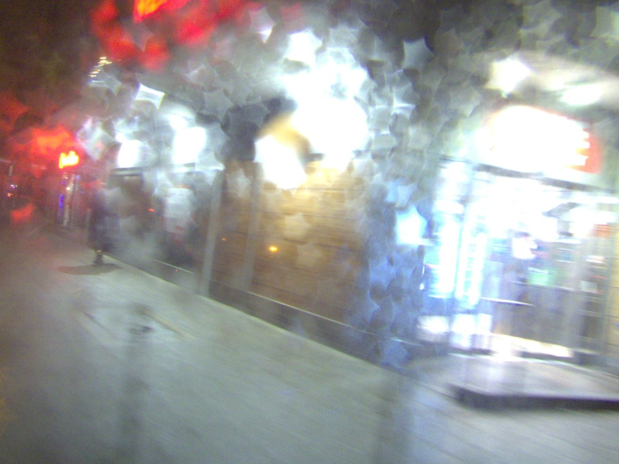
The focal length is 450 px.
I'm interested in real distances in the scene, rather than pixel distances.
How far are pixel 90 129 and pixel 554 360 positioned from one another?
12820 millimetres

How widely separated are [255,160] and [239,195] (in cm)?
69

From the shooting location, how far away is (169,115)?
9.61 meters

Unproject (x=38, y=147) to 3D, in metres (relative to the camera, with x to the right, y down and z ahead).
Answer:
(-12.14, -3.64, 19.69)

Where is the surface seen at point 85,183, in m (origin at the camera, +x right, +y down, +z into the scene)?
(-8.06, -1.70, 15.85)

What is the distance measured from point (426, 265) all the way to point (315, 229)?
1.63 m

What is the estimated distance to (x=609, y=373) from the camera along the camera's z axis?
5.74 metres

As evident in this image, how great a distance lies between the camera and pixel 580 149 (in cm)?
590

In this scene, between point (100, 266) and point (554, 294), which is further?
point (100, 266)

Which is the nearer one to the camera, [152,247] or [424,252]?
[424,252]

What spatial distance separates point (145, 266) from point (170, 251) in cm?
138

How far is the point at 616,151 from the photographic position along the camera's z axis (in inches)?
239

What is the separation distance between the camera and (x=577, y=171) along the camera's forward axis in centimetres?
587

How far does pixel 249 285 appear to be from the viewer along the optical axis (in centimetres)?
723

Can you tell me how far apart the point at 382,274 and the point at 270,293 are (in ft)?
7.22

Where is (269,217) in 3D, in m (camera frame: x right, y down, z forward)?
(-0.65, -0.22, 7.09)

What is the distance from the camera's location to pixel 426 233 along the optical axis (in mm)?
5270

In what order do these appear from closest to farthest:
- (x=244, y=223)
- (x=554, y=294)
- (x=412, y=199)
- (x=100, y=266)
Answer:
(x=412, y=199)
(x=554, y=294)
(x=244, y=223)
(x=100, y=266)

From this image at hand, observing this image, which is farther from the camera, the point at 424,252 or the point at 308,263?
the point at 308,263

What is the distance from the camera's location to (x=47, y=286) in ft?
24.2

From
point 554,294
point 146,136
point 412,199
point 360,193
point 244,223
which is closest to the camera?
point 412,199

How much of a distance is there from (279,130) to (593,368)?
5.42 metres

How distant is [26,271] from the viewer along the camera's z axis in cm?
857
